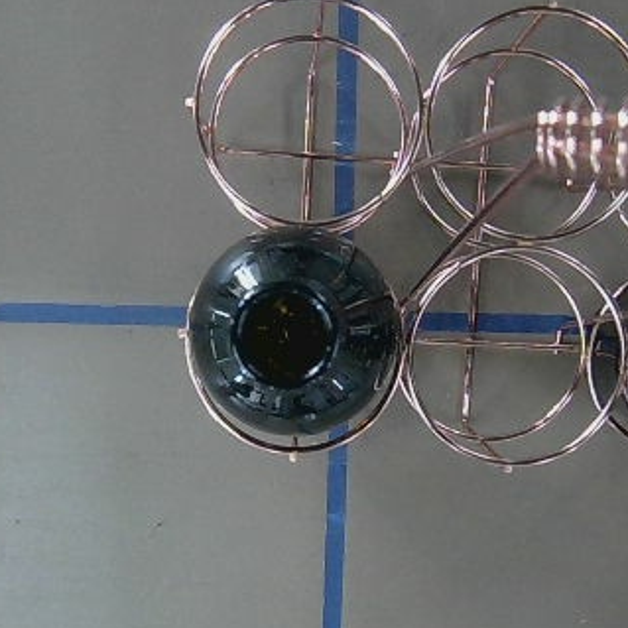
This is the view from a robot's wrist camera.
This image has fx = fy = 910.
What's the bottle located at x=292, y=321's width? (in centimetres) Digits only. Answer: 7.1
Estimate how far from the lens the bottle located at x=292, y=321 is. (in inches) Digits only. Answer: 8.3
